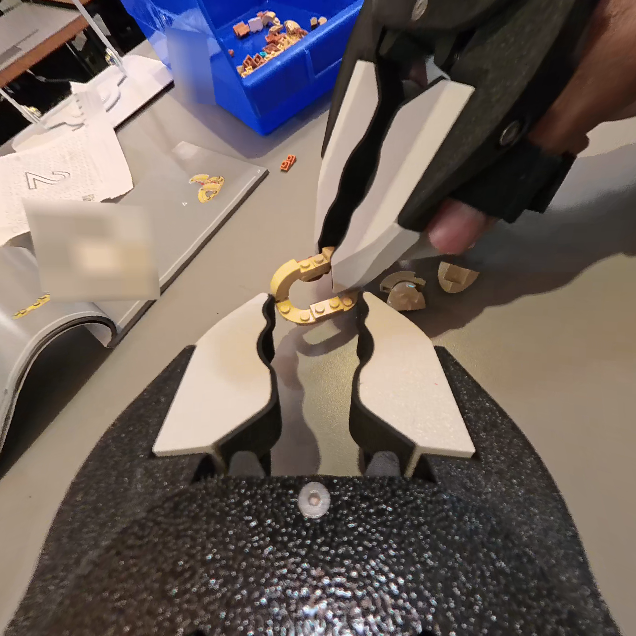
**Question:** the surface at (x=337, y=157) further from lens than the surface at (x=47, y=65)
Write 1 for yes and 0 for no.
**Answer:** 0

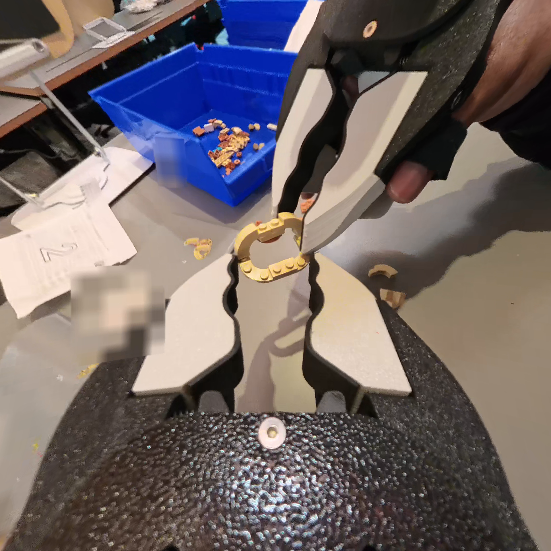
**Question:** the surface at (x=495, y=161) further from lens than the surface at (x=268, y=279)
Write 1 for yes and 0 for no.
**Answer:** 1

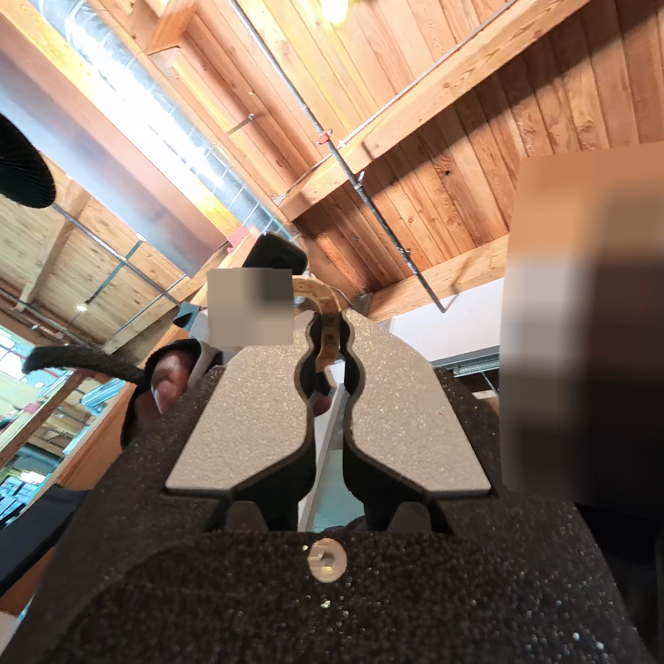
**Question:** the surface at (x=580, y=47) further from lens than the surface at (x=242, y=101)
Write 1 for yes and 0 for no.
**Answer:** 0

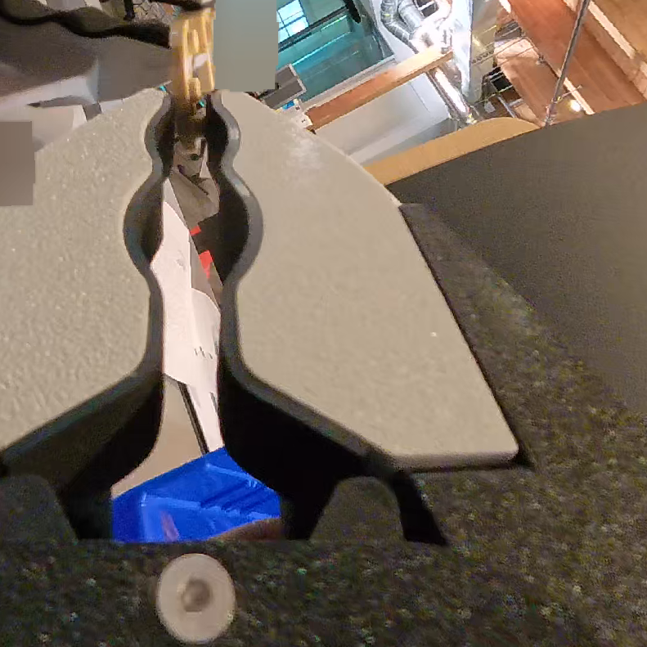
**Question:** the surface at (x=233, y=517) further from lens than the surface at (x=635, y=511)
Write 1 for yes and 0 for no.
**Answer:** 1

